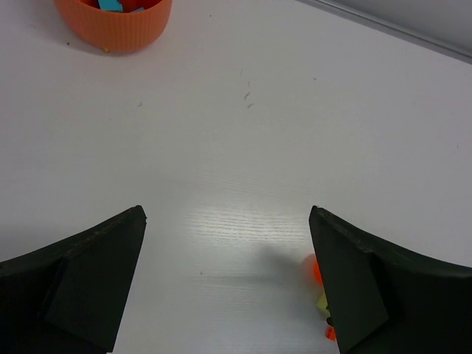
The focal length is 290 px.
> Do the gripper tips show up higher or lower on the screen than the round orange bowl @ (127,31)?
Lower
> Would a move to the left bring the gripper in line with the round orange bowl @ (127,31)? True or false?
True
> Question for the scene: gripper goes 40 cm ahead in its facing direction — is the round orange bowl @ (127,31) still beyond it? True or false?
False
